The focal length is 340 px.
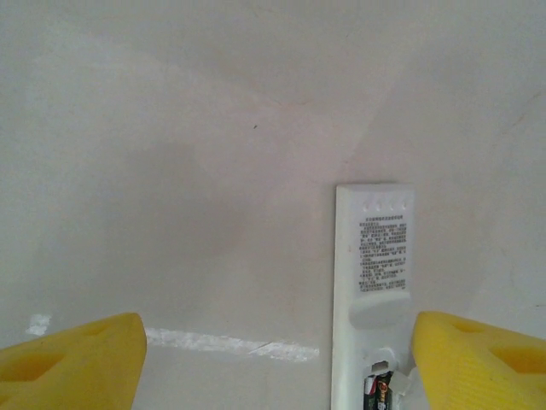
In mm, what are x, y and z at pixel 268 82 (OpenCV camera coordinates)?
(-3, -65, 177)

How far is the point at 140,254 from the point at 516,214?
25.8 cm

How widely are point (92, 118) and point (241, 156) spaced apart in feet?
0.24

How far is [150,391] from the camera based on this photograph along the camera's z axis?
7.01 inches

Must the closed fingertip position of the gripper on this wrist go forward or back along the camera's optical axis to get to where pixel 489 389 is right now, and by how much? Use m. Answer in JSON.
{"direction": "back", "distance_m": 0.031}

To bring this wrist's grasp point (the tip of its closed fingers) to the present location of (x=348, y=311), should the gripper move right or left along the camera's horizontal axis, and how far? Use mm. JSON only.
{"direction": "right", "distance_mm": 41}

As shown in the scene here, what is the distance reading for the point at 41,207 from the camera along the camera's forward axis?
0.15 meters

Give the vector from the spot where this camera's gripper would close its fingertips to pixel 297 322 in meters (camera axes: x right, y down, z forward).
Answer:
(0.013, 0.035, 0.106)

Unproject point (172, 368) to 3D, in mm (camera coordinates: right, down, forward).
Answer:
(-54, 89, 180)

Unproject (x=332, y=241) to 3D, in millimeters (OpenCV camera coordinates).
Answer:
(35, 22, 200)

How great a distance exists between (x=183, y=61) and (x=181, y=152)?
44mm

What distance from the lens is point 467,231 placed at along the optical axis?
0.758 feet

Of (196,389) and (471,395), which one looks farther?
(196,389)

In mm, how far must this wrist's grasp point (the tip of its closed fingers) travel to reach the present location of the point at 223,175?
100

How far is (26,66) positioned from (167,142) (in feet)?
0.22

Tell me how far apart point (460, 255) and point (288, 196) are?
135 mm

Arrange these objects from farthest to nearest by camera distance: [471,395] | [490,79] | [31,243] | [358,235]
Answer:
[490,79], [358,235], [31,243], [471,395]

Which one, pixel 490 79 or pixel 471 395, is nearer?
pixel 471 395

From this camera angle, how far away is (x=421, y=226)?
219 millimetres

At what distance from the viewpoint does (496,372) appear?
6.1 cm

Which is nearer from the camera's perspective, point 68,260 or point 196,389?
point 68,260

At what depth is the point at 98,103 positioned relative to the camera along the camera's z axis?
0.15 metres

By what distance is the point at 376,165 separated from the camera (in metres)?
0.20

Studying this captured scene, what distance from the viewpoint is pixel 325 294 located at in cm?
20.3

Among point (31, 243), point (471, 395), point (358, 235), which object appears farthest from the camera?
point (358, 235)

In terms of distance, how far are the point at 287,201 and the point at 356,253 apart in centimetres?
4.8

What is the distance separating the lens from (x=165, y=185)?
16.8cm
